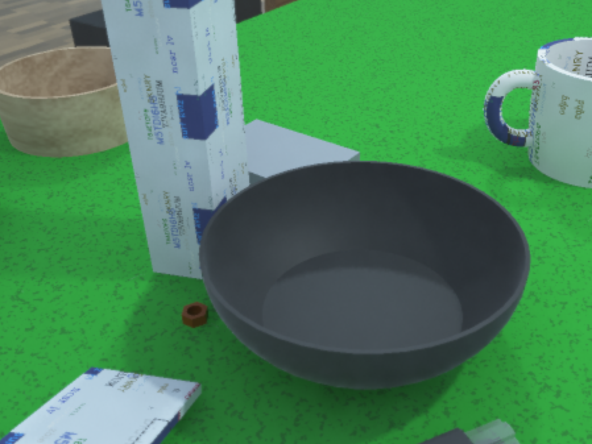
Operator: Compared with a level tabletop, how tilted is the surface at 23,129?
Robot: ~87 deg
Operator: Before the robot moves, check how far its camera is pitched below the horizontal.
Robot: ~33 deg
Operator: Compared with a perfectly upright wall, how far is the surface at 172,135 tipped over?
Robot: ~0 deg
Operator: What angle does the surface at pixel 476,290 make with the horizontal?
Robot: ~46 deg
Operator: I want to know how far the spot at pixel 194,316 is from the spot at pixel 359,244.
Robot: ~3 inches
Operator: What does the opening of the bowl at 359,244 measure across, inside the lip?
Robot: ~5 inches
